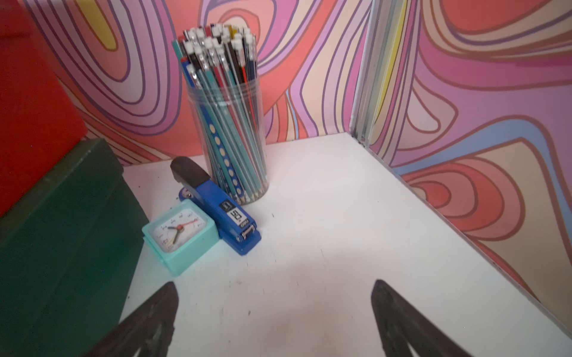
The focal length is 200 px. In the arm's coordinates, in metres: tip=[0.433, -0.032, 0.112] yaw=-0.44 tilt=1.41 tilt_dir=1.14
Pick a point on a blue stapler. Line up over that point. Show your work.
Blue stapler: pixel (223, 206)
Where the gripper would land: below the image
Error right in the image ≈ -0.064 m
Error up in the image ≈ 0.117 m
Image right, in the arm's axes = (cos(yaw), sin(yaw)) = (cos(-0.44), sin(-0.44)) = (0.905, -0.426)
Image up, in the arm's axes = (-sin(yaw), cos(yaw)) = (0.426, 0.905)
Move = error right × image right + error up × image up = -0.064 × (0.905, -0.426) + 0.117 × (0.426, 0.905) = (-0.008, 0.133) m
Target = tip + move = (0.433, -0.032) + (-0.008, 0.133) = (0.425, 0.101) m
Distance to move = √((-0.008)² + 0.133²) = 0.133 m
Lined up before the move (within 0.02 m)? 0.133 ≥ 0.02, so no
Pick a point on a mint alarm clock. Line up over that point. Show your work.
Mint alarm clock: pixel (179, 235)
Where the gripper would land: below the image
Error right in the image ≈ -0.107 m
Error up in the image ≈ 0.092 m
Image right, in the arm's axes = (cos(yaw), sin(yaw)) = (cos(-0.44), sin(-0.44)) = (0.905, -0.426)
Image up, in the arm's axes = (-sin(yaw), cos(yaw)) = (0.426, 0.905)
Move = error right × image right + error up × image up = -0.107 × (0.905, -0.426) + 0.092 × (0.426, 0.905) = (-0.058, 0.129) m
Target = tip + move = (0.433, -0.032) + (-0.058, 0.129) = (0.375, 0.097) m
Distance to move = √((-0.058)² + 0.129²) = 0.141 m
Lined up before the move (within 0.02 m)? 0.141 ≥ 0.02, so no
